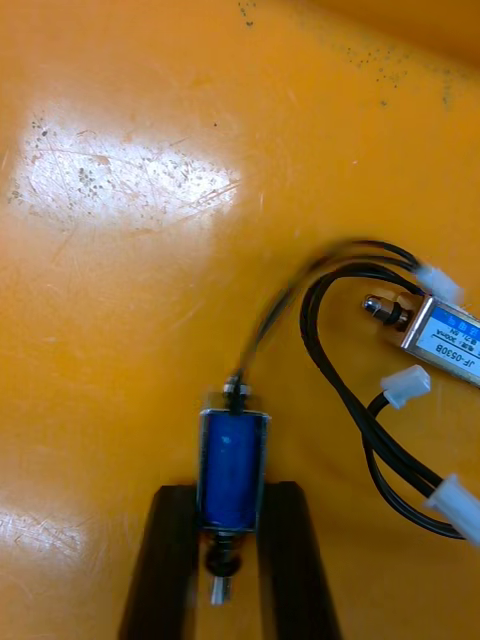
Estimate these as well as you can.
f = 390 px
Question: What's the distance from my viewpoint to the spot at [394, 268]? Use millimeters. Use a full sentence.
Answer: The spot at [394, 268] sits 99 mm from the camera.

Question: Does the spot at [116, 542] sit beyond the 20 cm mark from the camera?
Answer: No

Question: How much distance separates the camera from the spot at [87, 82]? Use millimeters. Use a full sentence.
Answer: In this image, the depth of the spot at [87, 82] is roughly 96 mm.

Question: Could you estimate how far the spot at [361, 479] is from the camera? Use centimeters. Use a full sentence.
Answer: The spot at [361, 479] has a depth from the camera of 10.3 cm.

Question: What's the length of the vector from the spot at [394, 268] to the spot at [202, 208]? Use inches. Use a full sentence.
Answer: The actual distance between the spot at [394, 268] and the spot at [202, 208] is close to 2.0 in.

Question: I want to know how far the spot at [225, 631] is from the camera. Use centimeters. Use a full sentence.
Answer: The distance from the camera to the spot at [225, 631] is 10.6 cm.

